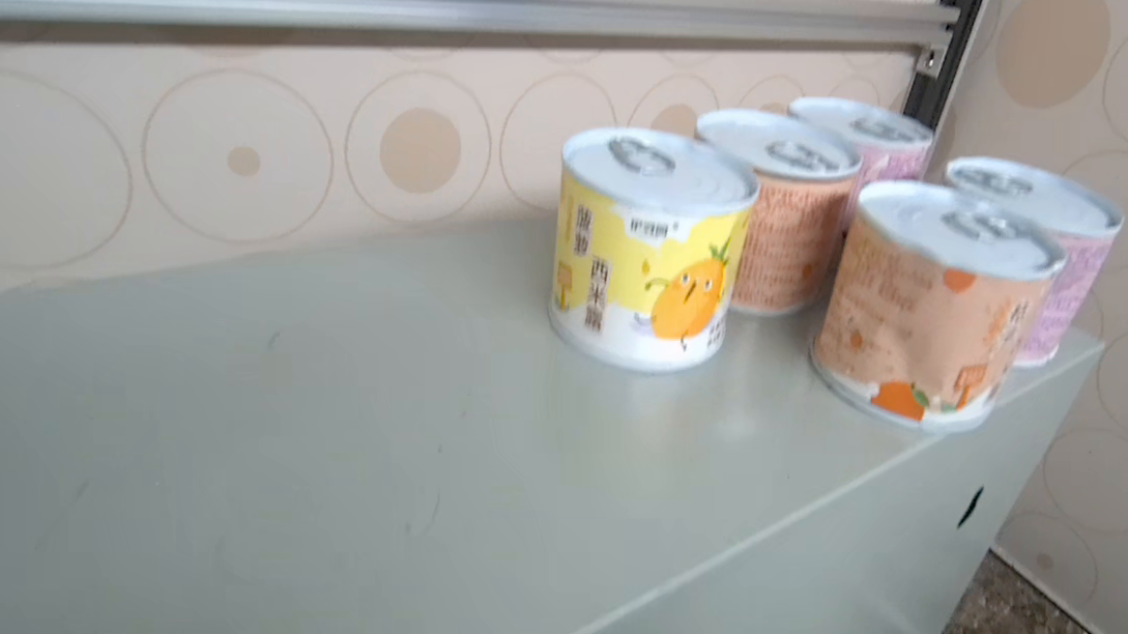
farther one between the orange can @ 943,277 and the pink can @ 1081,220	The pink can.
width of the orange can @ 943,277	6.7 cm.
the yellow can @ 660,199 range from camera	23.6 cm.
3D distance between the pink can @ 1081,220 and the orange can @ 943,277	10.2 cm.
